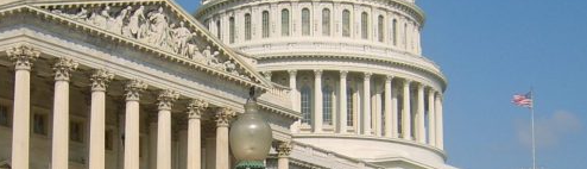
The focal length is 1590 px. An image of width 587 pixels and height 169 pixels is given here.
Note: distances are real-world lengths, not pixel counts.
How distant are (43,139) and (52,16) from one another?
775cm

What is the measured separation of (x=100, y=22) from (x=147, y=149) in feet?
31.5

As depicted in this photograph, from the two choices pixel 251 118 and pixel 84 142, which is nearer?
pixel 251 118

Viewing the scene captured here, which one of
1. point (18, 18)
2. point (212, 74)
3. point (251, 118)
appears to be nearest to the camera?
point (251, 118)

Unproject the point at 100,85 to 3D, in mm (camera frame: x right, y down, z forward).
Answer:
(-7615, 23, 62542)

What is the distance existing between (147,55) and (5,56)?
7501 mm

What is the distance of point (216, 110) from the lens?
70820 millimetres

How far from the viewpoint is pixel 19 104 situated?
5915 cm

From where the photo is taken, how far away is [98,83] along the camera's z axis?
2459 inches

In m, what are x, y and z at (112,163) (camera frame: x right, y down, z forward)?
(-7.93, 3.46, 69.41)

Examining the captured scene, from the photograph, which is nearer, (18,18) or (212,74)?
(18,18)

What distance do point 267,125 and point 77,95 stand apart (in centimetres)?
4168

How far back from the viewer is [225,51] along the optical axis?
70.8 m

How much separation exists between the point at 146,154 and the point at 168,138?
15.3 ft

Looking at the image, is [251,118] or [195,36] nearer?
[251,118]

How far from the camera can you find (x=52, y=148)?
60.9 meters

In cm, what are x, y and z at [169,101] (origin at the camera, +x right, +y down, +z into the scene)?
(-523, 72, 6679)

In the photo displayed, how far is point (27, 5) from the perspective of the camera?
2301 inches

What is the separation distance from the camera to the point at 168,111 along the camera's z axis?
219 ft

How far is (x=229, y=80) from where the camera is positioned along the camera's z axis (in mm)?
71343

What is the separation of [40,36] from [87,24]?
2.37m

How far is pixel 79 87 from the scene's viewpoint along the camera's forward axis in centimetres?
6605

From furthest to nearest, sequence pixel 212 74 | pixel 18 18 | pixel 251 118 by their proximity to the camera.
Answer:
pixel 212 74
pixel 18 18
pixel 251 118
